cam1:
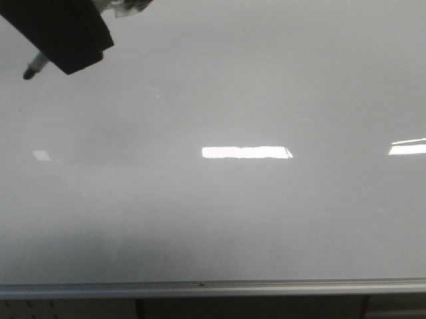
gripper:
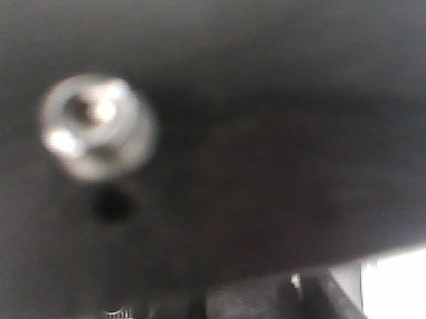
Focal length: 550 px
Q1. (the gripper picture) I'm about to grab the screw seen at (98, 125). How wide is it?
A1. 2.5 cm

